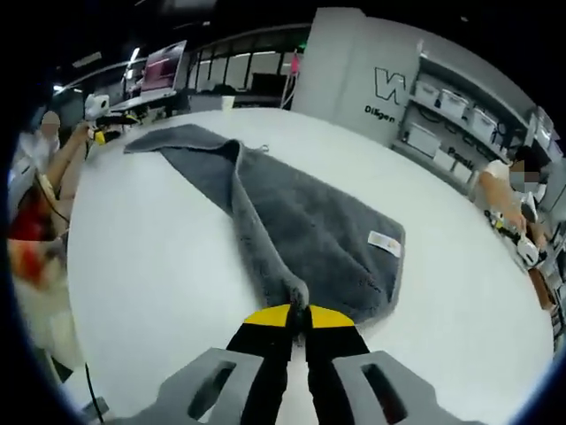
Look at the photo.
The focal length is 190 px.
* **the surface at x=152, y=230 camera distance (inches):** 7.1
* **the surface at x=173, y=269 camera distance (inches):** 6.1
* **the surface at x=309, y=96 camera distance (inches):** 92.4
